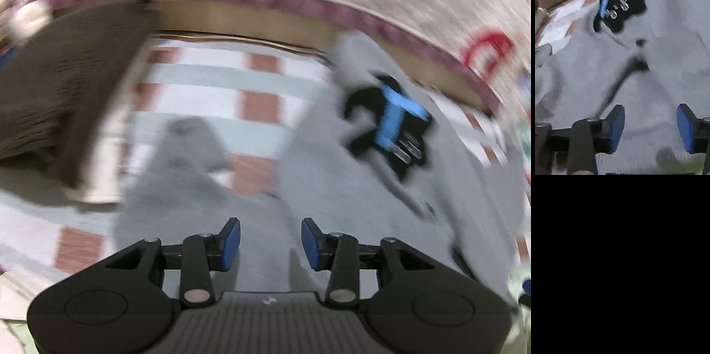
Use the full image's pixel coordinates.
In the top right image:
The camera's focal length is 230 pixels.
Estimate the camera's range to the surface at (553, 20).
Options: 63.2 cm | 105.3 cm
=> 63.2 cm
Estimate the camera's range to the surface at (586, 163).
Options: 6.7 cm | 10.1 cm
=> 6.7 cm
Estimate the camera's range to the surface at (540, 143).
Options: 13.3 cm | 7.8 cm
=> 7.8 cm
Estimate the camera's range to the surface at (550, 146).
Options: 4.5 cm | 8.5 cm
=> 8.5 cm
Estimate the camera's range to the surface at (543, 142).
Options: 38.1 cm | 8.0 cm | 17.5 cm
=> 8.0 cm
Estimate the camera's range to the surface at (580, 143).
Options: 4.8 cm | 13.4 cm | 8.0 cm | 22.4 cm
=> 8.0 cm
